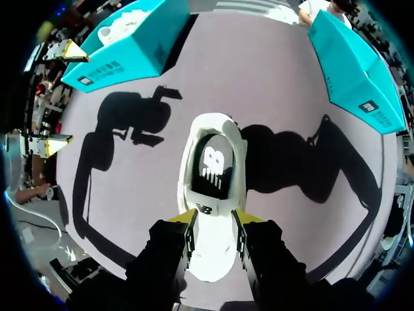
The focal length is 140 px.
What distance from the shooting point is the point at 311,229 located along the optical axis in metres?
0.219

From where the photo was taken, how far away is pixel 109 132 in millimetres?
261

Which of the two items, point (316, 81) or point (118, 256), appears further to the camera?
point (118, 256)

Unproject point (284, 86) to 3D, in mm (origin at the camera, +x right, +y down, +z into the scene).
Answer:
(145, -155, 234)

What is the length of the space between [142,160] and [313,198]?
1.193 feet

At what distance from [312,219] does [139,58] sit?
48.9cm

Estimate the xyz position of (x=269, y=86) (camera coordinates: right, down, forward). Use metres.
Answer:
(0.111, -0.150, 0.236)

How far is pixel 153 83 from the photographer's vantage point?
25.6cm

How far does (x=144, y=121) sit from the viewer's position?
25.3 cm

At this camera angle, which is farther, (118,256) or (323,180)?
(118,256)

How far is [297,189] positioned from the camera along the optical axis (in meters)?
0.227

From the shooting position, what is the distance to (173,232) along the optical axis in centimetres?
8.2

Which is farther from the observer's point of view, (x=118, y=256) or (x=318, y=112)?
(x=118, y=256)

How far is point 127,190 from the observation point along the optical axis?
251 millimetres

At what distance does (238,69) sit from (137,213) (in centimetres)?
38.4

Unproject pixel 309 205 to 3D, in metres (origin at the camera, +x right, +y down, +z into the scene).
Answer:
(0.192, 0.096, 0.223)

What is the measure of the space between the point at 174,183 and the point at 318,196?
29.8 centimetres

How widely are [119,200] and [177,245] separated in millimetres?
275

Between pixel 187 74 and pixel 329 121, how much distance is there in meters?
0.338

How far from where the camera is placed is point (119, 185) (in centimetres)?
25.3

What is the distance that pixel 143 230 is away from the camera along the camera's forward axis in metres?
0.246
